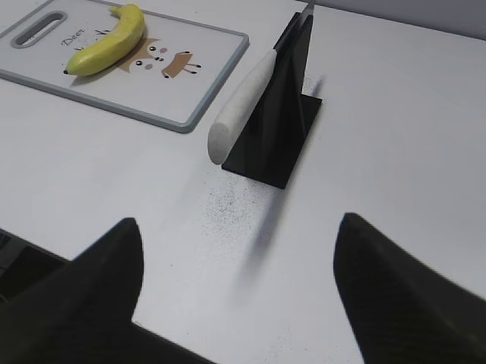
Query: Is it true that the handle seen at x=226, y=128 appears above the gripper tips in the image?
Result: yes
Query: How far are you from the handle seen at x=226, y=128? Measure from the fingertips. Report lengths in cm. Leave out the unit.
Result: 15.4
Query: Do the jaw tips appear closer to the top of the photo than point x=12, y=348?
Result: yes
